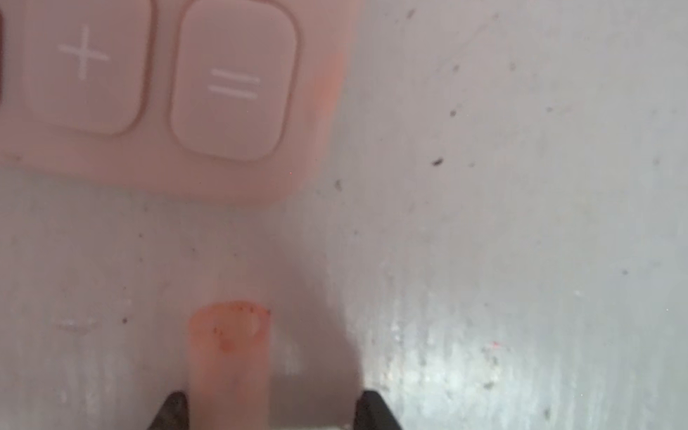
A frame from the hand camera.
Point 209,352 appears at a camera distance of 9 centimeters.
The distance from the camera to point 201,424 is 9 centimeters.
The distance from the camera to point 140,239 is 9 centimeters.
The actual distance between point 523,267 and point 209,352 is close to 6 centimeters.
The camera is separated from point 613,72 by 10 centimeters.
